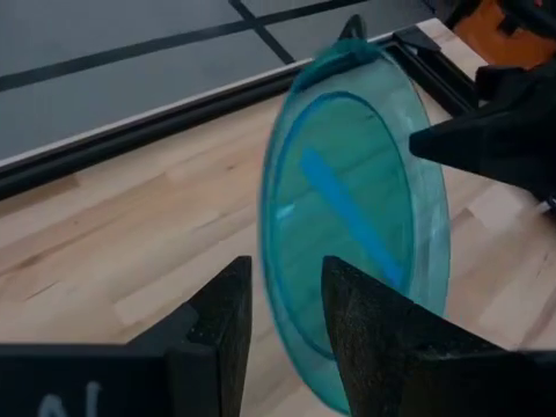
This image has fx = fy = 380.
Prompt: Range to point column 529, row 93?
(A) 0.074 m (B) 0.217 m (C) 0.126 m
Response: (B)

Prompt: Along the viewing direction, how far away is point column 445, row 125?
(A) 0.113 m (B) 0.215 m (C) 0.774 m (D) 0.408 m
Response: (B)

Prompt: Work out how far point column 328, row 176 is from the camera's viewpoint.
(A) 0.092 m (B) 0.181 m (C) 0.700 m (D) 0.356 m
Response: (B)

